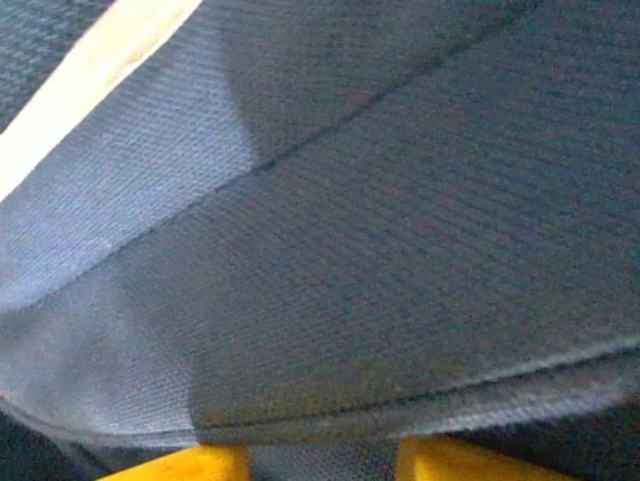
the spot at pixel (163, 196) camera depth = 8.4 centimetres
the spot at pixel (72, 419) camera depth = 10.3 centimetres
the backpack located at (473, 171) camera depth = 6.1 centimetres
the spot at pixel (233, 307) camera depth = 8.1 centimetres
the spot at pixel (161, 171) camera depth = 8.2 centimetres
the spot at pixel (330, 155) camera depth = 7.1 centimetres
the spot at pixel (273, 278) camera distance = 7.7 centimetres
